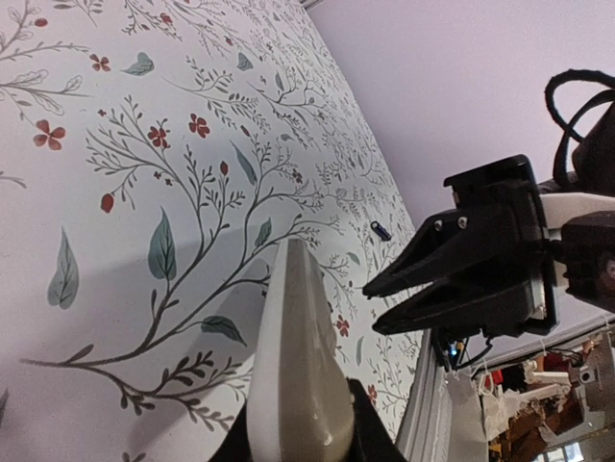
Does pixel column 445, row 328 lie beyond 120 centimetres of the camera?
1) Yes
2) No
Answer: 2) No
Taking pixel column 34, row 97 as the closer one, how much farther is pixel column 547, row 329?
1) 9.7 centimetres
2) 5.3 centimetres
Answer: 2) 5.3 centimetres
Please report the distance between the lens and pixel column 525, row 178.
1) 7.7 centimetres
2) 14.4 centimetres
3) 4.1 centimetres
Answer: 2) 14.4 centimetres
What's the camera's distance to pixel column 184, row 130?
1) 28.2 centimetres
2) 48.3 centimetres
3) 82.6 centimetres
4) 16.5 centimetres
Answer: 4) 16.5 centimetres
